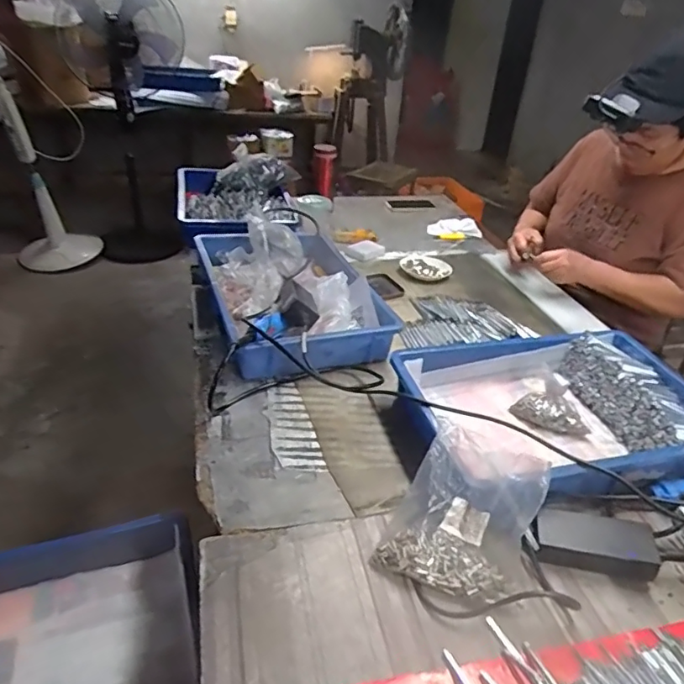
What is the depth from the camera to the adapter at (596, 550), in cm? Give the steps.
Edge pixels: (534, 533), (660, 555)
Real size across the view ≈ 14.7 cm
Apparent size = √((660 - 534)² + (555 - 533)²) = 128 px
Focal length ≈ 540 px
Distance from the camera = focal length · real size / apparent size = 540 · 14.7 / 128 = 62.0 cm
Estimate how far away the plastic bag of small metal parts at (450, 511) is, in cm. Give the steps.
Edge pixels: (488, 439), (428, 587)
Real size across the view ≈ 17.9 cm
Apparent size = √((488 - 428)² + (587 - 439)²) = 160 px
Distance from the camera = focal length · real size / apparent size = 540 · 17.9 / 160 = 60.4 cm
